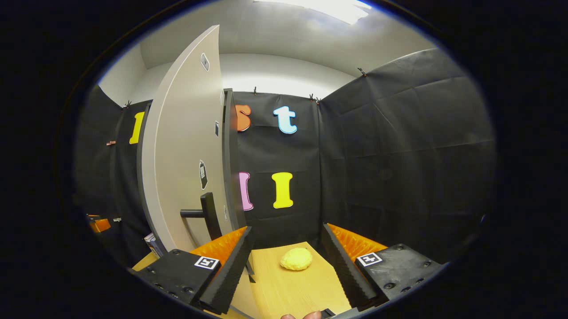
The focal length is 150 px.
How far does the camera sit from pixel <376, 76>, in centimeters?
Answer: Roughly 55.8 centimeters
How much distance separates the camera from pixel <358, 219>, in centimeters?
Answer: Roughly 73.2 centimeters
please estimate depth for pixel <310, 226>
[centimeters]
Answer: Roughly 104.6 centimeters
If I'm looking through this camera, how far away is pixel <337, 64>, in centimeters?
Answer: Roughly 154.8 centimeters
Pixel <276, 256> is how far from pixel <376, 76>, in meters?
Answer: Roughly 1.336 meters
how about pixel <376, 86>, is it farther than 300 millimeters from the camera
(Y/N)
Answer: Y
